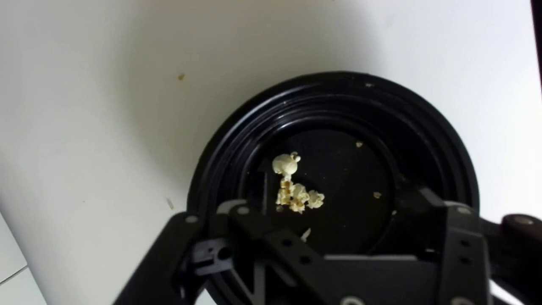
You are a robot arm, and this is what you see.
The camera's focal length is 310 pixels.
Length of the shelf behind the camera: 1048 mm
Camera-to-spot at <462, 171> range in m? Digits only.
0.190

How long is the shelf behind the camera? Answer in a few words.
1048 mm

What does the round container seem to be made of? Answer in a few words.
Black plastic, by the look of it

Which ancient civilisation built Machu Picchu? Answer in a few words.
The Inca

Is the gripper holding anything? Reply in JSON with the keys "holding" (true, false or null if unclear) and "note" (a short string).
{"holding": null, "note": "No object is clearly held, but the fingertips are hard to make out against the dark background."}

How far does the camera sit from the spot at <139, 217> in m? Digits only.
0.242

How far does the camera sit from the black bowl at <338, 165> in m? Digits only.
0.237

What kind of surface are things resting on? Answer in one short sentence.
They are resting on a plain white surface.

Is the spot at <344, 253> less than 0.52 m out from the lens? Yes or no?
yes

